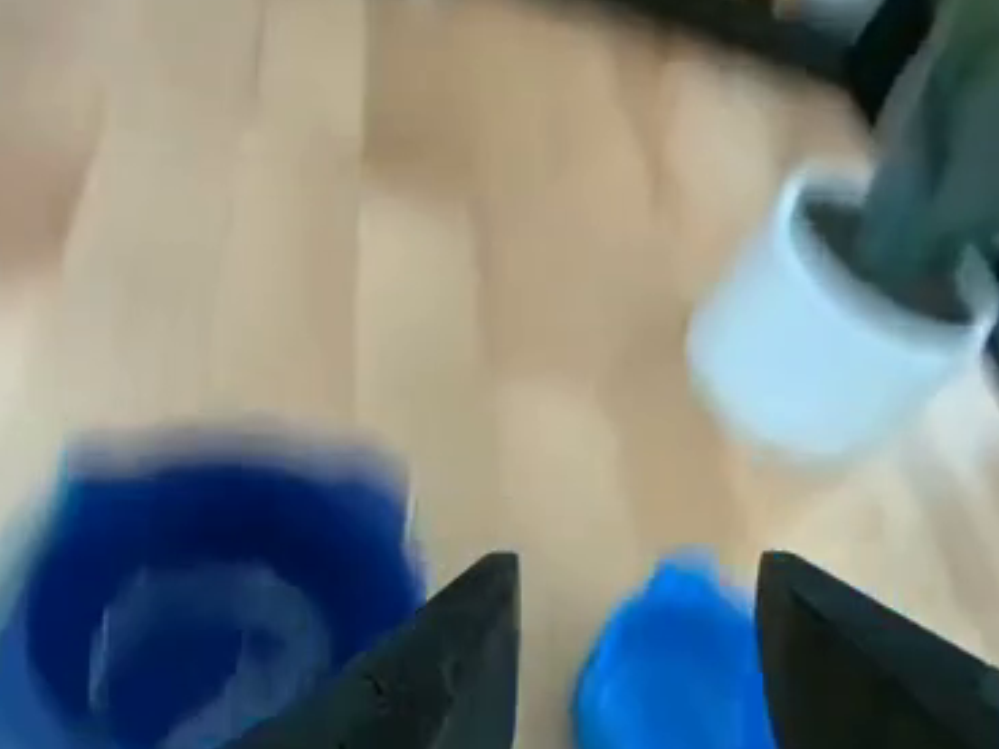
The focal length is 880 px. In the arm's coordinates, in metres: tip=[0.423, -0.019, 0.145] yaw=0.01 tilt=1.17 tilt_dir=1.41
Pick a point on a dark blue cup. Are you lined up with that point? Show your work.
Dark blue cup: pixel (207, 611)
Where the gripper would land, going straight down: below the image
Error right in the image ≈ -0.054 m
Error up in the image ≈ 0.057 m
Image right, in the arm's axes = (cos(yaw), sin(yaw)) = (cos(0.01), sin(0.01)) = (1.000, 0.010)
Image up, in the arm's axes = (-sin(yaw), cos(yaw)) = (-0.010, 1.000)
Move = error right × image right + error up × image up = -0.054 × (1.000, 0.010) + 0.057 × (-0.010, 1.000) = (-0.055, 0.056) m
Target = tip + move = (0.423, -0.019) + (-0.055, 0.056) = (0.368, 0.037) m
Length of the move = √((-0.055)² + 0.056²) = 0.078 m
Lined up (within 0.02 m)? 0.078 ≥ 0.02, so no
